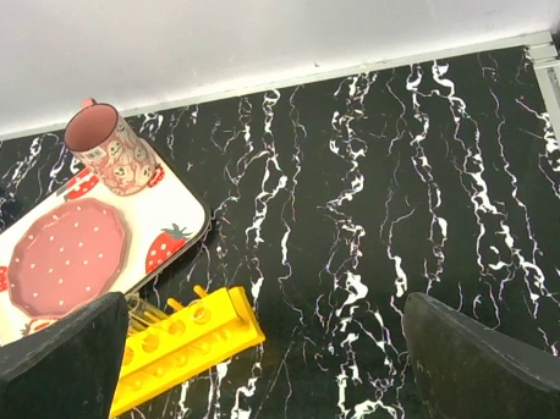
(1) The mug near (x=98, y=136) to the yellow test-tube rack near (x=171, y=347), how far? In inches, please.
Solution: 13.0 inches
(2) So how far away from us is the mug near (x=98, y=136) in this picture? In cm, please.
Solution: 66.2 centimetres
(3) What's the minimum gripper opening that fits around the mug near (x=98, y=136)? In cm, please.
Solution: 7.9 centimetres
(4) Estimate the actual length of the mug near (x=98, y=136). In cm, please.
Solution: 14.3 centimetres
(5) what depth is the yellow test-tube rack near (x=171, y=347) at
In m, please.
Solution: 0.504 metres
